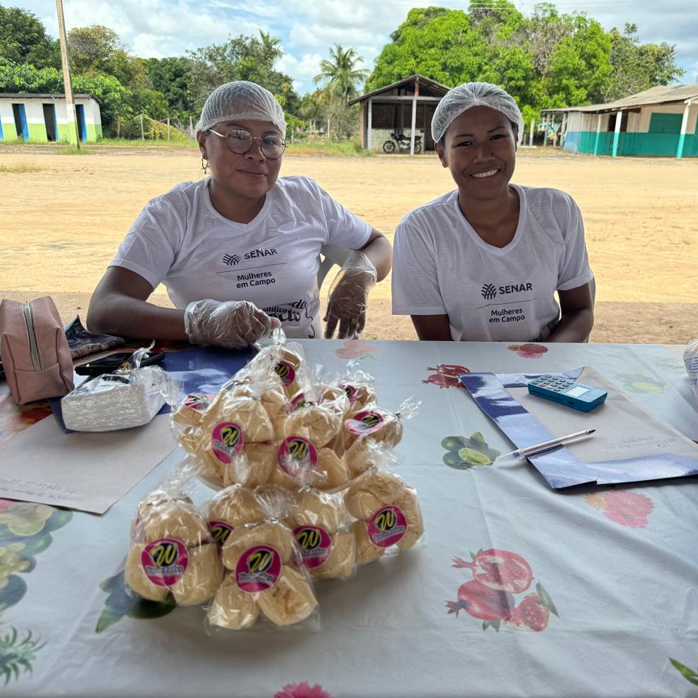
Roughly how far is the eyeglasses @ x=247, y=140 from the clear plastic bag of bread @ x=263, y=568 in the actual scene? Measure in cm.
The distance is about 98 centimetres.
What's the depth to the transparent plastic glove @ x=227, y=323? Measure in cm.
It's about 123 centimetres away.
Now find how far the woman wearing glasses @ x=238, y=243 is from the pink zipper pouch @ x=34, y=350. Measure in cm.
Around 56 centimetres, point to point.
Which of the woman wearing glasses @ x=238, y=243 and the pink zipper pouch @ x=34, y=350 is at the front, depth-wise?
Should be the pink zipper pouch.
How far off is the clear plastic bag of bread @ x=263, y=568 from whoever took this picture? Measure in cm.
That's 71 centimetres.
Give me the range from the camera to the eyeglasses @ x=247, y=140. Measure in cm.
148 centimetres.
